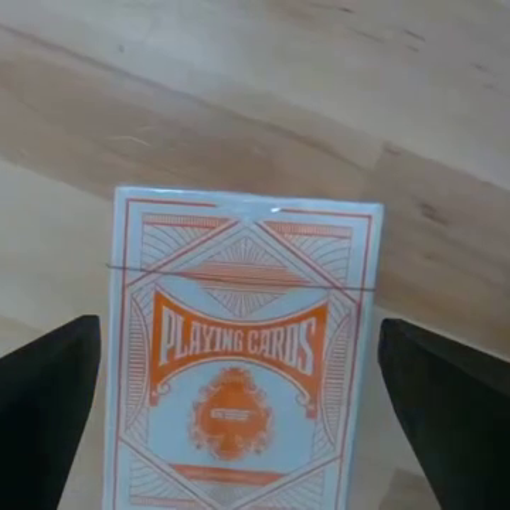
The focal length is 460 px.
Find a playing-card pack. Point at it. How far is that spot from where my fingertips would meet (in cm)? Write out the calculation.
Where the fingertips would meet: at (243, 334), depth: about 10.9 cm
Playing-card pack: at (240, 284), depth: about 10.9 cm
Forward = object depth - fingertip depth = 10.9 - 10.9 = 0.0 cm
Right of the fingertips: about -0.1 cm
Down from the fingertips: about -1.2 cm
Straight-line distance = sqrt(forward^2 + right^2 + down^2) = sqrt(0.0^2 + (-0.1)^2 + (-1.2)^2) = 1.2 cm
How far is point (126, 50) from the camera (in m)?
0.128
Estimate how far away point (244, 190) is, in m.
0.131
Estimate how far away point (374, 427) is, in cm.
13.9
